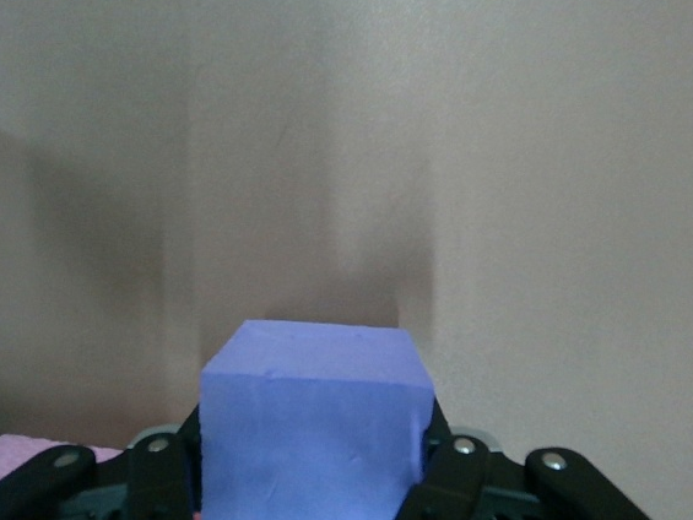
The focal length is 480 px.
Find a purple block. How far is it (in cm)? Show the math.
Location: (317, 411)
Opposite edges: (201, 425), (426, 425)
Span in pixels = 426 - 201 = 225 px
Actual span ≈ 5.7 cm
Distance from the camera = focal length * actual span / span in pixels = 480 * 5.7 / 225 = 12.2 cm
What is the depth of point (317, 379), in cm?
11.8
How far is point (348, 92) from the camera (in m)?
0.176
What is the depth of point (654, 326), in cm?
19.0
